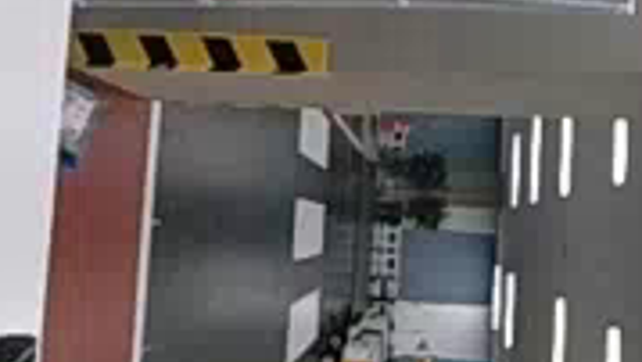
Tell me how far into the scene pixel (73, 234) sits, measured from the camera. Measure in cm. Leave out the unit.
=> 252
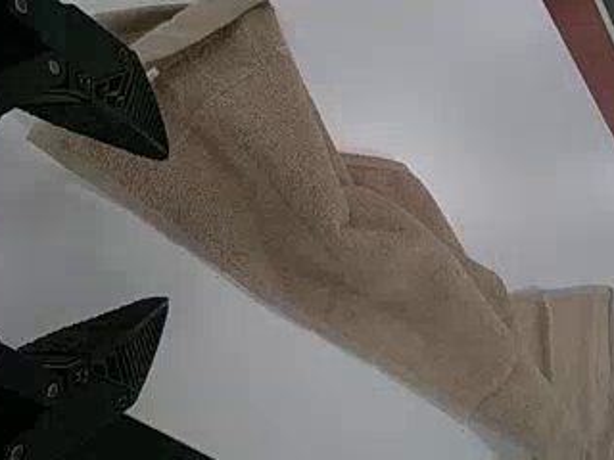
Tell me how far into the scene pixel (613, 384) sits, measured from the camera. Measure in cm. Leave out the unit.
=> 54
